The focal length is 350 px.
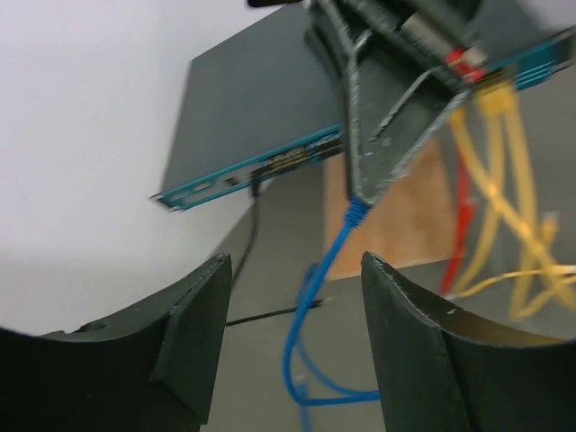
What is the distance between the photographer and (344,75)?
0.635ft

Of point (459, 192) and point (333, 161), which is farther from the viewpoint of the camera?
point (333, 161)

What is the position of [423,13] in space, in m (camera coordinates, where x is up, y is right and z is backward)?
(0.104, 0.067, -0.179)

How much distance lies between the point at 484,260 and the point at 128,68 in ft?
2.053

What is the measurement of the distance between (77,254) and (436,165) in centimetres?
65.9

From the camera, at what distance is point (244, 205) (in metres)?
0.825

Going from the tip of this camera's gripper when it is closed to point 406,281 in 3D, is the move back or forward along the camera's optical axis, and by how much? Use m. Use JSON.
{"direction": "back", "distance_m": 0.041}

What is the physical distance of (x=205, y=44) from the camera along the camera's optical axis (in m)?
0.626

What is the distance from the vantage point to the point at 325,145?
37.1cm

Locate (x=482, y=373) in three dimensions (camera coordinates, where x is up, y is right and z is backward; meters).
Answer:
(-0.023, 0.028, -0.051)

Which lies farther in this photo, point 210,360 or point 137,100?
point 137,100

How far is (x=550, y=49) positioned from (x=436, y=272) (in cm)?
33.2

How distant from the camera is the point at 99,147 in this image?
581 mm

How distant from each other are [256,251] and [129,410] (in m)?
0.683

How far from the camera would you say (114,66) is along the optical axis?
55.0 cm

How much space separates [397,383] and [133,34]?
62.9 centimetres

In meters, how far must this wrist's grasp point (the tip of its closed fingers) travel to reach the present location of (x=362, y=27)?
0.135

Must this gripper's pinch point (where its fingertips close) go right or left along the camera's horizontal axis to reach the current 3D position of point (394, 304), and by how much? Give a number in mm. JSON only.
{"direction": "right", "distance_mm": 27}

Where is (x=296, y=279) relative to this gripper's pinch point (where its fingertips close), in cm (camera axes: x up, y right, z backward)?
(-9.8, 0.6, -50.9)

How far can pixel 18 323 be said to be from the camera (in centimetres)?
60.8

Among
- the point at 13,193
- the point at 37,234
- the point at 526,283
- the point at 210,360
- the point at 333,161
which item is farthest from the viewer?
the point at 333,161

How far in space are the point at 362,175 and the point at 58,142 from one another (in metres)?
0.542

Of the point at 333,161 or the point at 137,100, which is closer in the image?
the point at 137,100

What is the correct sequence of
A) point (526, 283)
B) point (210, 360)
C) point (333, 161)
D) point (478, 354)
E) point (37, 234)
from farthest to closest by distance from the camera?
point (333, 161) > point (37, 234) > point (526, 283) > point (210, 360) > point (478, 354)

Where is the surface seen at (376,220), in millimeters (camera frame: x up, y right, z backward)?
(-8, 149, -623)

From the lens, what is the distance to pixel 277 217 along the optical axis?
76.7 centimetres

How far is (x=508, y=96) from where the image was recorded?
299 millimetres
